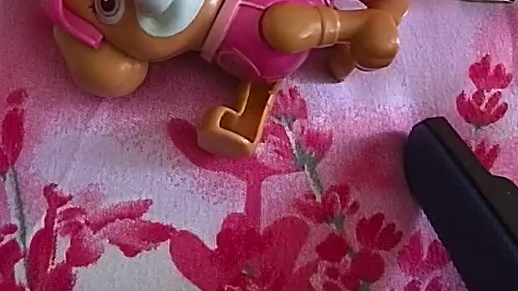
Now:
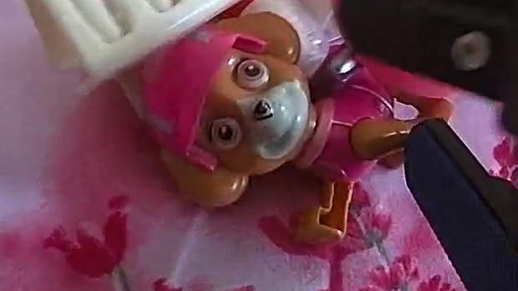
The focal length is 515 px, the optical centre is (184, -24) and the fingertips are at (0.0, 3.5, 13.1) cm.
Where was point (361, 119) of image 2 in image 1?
[278, 3]
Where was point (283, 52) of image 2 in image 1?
out of view
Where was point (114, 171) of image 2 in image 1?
[19, 64]
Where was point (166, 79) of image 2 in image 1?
out of view
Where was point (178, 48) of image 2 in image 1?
out of view
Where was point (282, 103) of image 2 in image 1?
out of view
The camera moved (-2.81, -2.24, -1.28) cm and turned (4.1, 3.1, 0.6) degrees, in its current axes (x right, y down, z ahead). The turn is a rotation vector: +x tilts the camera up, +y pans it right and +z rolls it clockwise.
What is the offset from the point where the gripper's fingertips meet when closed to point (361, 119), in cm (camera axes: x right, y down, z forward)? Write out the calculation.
In image 1: (278, 3)
Lens distortion: too large to triangulate
Depth by eye ≈ 11.4 cm
Right of the camera ≈ 4.2 cm
Down from the camera ≈ 3.4 cm
Offset = (right, down, depth) − fingertips = (4.2, 3.4, 11.4) − (0.0, 3.5, 13.1) = (4.2, -0.1, -1.7) cm
Between the fingers? maybe
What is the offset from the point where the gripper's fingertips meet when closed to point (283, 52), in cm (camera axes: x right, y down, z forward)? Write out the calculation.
In image 1: out of view, so can't triangulate
Depth by eye ≈ 11.7 cm
Right of the camera = (x − centre x) × depth ÷ focal length = (283 − 184) × 11.7 ÷ 515 = 2.2 cm
Down from the camera = (y − centre y) × depth ÷ focal length = (52 − (-24)) × 11.7 ÷ 515 = 1.7 cm
Offset = (right, down, depth) − fingertips = (2.2, 1.7, 11.7) − (0.0, 3.5, 13.1) = (2.2, -1.8, -1.4) cm
Between the fingers? no
